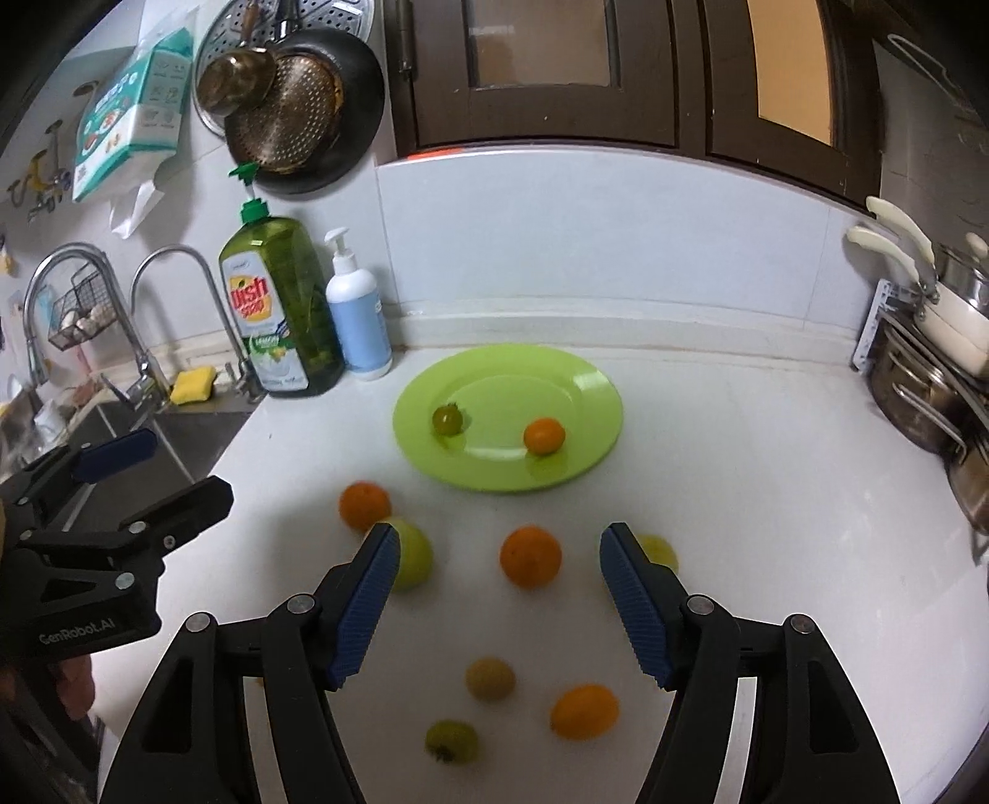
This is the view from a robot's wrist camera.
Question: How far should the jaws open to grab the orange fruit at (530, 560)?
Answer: 1.5 inches

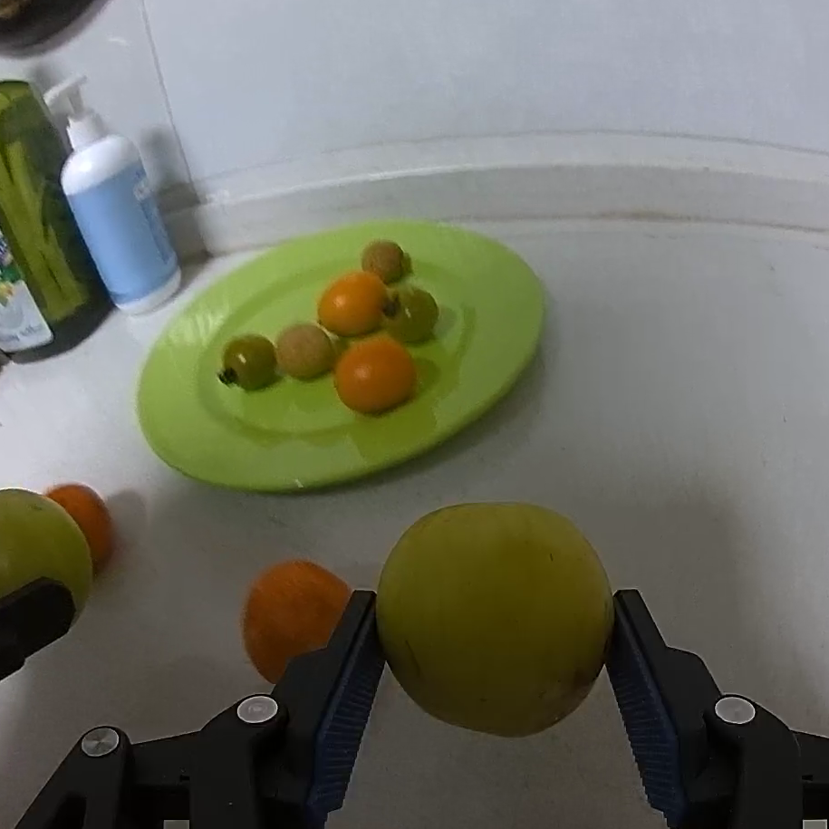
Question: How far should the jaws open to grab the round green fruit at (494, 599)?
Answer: 1.8 inches

